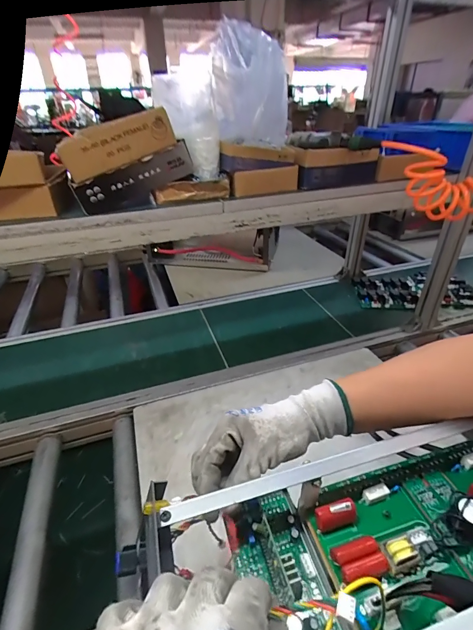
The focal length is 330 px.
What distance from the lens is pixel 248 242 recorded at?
4.482 ft

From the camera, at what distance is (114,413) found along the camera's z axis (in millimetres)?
721

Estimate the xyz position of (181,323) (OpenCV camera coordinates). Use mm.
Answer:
(-166, 25, 986)

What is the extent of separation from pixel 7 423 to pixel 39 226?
1.445ft

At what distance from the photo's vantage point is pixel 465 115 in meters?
1.74

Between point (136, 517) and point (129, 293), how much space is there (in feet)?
4.91

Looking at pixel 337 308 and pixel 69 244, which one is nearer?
pixel 69 244

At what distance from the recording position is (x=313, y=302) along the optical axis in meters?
1.06

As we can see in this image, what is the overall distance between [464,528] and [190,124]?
68.8 cm

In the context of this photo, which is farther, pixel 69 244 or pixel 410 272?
pixel 410 272

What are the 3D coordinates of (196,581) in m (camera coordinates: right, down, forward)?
(-0.022, 0.147, 0.181)

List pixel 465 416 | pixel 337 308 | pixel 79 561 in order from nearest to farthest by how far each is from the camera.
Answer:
pixel 465 416
pixel 337 308
pixel 79 561

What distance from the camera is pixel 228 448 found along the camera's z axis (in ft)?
1.00

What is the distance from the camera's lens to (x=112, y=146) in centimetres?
50.5

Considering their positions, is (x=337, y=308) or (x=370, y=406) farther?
(x=337, y=308)

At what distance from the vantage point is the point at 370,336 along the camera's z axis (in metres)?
0.91

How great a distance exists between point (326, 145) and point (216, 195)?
0.801 ft

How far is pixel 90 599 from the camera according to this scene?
1087 millimetres

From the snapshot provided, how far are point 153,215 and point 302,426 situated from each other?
1.444 feet

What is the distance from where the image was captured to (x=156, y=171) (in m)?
0.55

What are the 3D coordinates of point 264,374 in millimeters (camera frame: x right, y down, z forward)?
(66, 141, 783)

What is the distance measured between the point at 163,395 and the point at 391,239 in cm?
133.0

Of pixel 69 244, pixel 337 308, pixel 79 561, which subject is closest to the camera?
pixel 69 244
